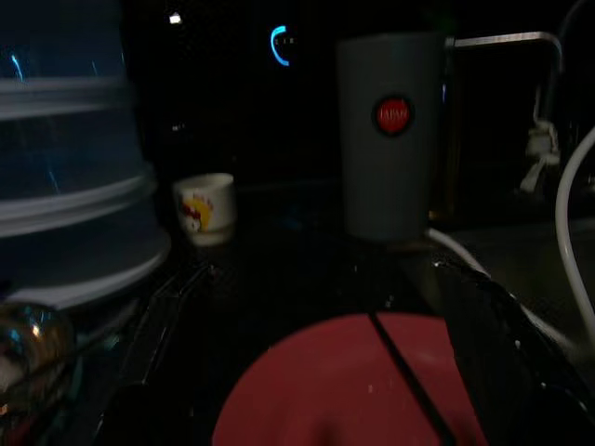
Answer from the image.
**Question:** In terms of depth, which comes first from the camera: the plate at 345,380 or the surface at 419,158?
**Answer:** plate at 345,380

